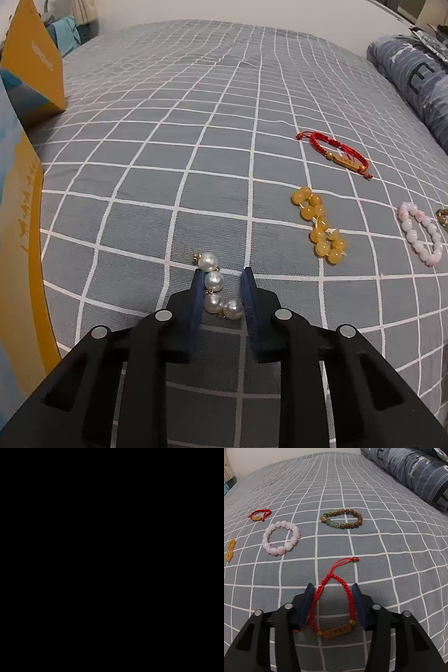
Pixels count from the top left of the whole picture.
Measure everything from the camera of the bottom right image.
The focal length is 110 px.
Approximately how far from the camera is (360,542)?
0.493 feet

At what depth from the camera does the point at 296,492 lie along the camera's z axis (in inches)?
9.98

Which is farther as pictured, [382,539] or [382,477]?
[382,477]

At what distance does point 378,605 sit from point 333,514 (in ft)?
0.529

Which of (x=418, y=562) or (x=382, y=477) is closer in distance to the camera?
(x=418, y=562)

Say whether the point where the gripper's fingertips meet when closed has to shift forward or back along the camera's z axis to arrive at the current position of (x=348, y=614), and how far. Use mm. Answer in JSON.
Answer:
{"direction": "back", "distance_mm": 25}

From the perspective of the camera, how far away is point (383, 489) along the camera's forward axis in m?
0.266

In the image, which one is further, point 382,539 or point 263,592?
point 382,539

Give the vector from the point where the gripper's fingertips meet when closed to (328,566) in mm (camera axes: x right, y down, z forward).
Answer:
(-8, -28, 3)

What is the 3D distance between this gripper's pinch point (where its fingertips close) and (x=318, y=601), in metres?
0.027

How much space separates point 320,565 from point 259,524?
6.89 inches

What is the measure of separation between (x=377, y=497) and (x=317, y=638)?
1.012 feet

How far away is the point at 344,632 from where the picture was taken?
9.1cm

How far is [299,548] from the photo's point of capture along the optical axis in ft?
0.474

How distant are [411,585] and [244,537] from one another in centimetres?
31.3

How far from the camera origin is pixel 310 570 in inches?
5.08

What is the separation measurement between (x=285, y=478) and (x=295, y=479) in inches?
3.82

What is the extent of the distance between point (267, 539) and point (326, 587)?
0.410 ft

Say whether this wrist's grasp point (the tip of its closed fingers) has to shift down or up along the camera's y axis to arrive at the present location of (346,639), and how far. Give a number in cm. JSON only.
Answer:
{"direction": "down", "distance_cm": 4.9}

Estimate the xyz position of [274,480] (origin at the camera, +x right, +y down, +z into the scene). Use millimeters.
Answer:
(-335, -443, 387)

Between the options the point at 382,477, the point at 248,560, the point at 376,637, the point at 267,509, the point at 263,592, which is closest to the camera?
the point at 376,637

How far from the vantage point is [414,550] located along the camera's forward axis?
0.143 meters

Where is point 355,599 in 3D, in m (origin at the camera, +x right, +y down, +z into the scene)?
(0.018, 0.037, 0.094)

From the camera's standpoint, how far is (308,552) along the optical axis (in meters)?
0.142

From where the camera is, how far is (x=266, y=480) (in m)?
0.418

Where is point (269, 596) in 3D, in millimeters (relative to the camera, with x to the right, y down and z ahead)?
(-86, 47, 111)

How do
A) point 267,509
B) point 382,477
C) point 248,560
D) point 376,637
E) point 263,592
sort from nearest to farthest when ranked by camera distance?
1. point 376,637
2. point 263,592
3. point 248,560
4. point 267,509
5. point 382,477
